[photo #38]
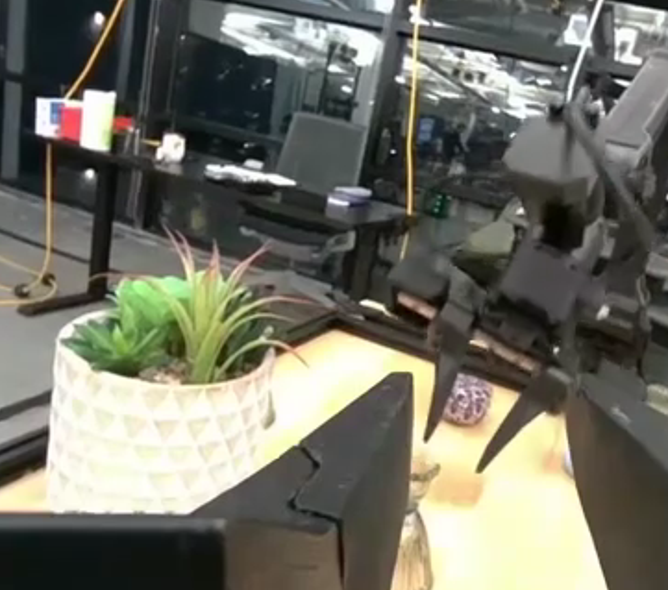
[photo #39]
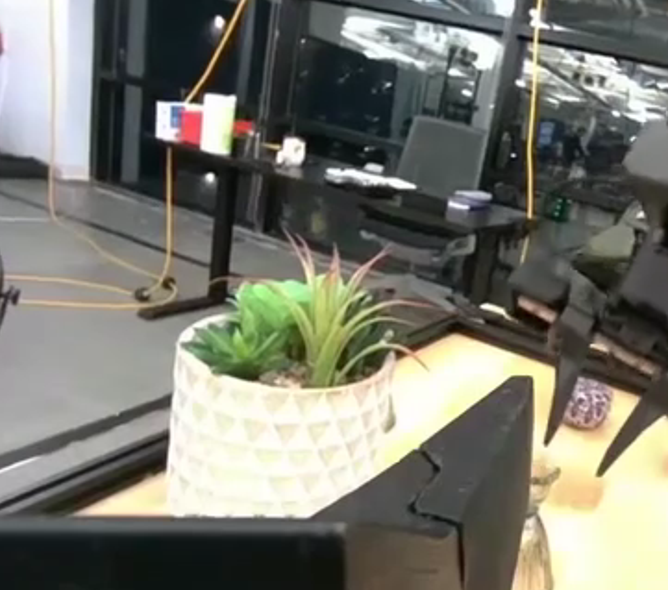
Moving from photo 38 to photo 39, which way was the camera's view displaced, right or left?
left
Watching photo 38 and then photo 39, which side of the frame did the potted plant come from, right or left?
left
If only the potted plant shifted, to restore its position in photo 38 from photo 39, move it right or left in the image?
left
